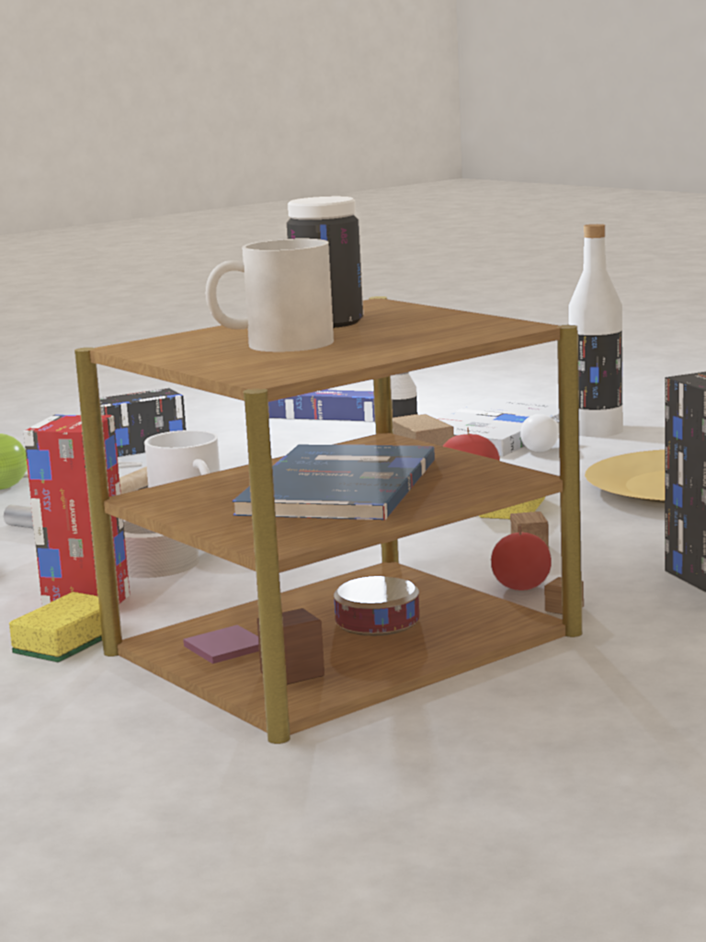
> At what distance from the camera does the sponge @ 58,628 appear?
162 centimetres
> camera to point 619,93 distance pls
565 centimetres
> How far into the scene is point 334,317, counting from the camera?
160 centimetres
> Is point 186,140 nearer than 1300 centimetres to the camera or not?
yes
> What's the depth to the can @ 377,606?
161 centimetres
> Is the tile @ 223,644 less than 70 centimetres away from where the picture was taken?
no
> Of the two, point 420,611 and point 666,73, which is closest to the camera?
point 420,611
